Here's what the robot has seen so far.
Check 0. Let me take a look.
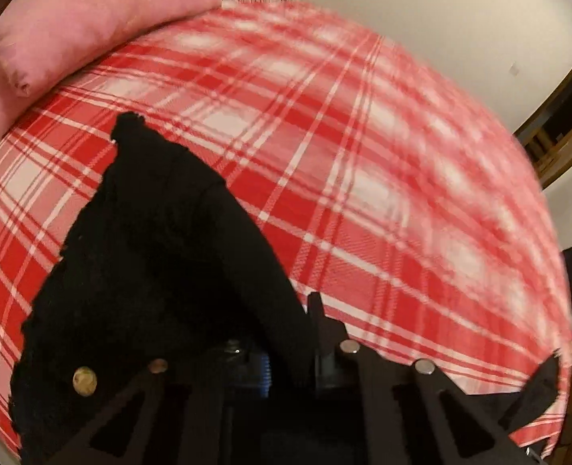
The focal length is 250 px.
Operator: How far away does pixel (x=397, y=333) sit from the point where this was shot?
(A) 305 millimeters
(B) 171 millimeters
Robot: B
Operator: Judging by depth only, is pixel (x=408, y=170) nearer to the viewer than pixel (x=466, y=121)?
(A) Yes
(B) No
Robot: A
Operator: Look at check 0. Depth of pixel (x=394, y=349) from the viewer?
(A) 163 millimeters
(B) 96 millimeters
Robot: A
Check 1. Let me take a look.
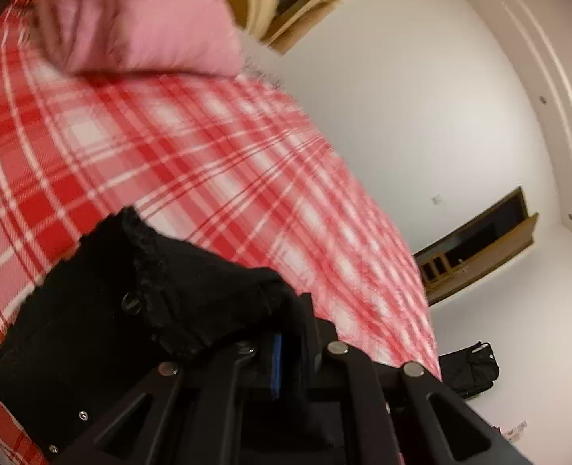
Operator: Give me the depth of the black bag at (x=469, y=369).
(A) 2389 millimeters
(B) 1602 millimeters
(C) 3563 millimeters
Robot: B
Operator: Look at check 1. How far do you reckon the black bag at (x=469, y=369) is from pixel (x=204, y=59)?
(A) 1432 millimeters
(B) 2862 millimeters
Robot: B
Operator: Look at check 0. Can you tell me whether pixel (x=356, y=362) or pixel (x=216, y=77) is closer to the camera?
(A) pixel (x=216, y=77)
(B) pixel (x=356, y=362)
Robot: B
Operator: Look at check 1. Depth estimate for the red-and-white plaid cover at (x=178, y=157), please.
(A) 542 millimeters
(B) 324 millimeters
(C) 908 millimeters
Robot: B
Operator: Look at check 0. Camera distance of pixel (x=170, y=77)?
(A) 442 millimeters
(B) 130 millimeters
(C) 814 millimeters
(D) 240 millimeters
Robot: D
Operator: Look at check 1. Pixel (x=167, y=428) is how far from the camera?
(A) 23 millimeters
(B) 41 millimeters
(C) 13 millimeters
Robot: B
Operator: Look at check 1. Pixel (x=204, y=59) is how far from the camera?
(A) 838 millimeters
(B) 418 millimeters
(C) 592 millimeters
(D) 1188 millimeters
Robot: B
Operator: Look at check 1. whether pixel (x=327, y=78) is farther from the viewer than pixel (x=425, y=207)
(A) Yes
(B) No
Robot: B
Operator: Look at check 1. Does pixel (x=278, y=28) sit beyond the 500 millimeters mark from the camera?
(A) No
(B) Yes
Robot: B
